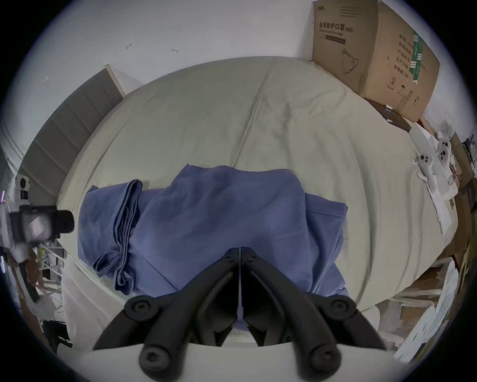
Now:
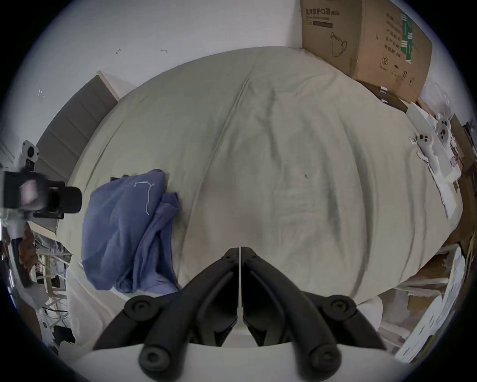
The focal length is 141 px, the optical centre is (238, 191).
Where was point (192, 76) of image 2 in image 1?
[203, 80]
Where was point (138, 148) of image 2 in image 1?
[147, 150]
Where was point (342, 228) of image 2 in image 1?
[349, 244]
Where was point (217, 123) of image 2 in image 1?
[233, 134]
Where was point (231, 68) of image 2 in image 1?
[244, 77]
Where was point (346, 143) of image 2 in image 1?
[355, 164]
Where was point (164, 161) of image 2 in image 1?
[177, 168]
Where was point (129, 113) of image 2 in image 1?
[136, 111]
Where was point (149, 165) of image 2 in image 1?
[160, 170]
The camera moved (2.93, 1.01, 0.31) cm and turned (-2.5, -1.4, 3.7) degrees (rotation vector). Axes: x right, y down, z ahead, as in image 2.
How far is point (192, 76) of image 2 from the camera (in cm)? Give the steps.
Same point in image 1: (203, 80)
Lens distortion: too large to triangulate
Depth ≈ 42.8 cm
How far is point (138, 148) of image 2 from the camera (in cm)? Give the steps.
Same point in image 1: (147, 150)
Lens distortion: too large to triangulate
Depth ≈ 27.3 cm
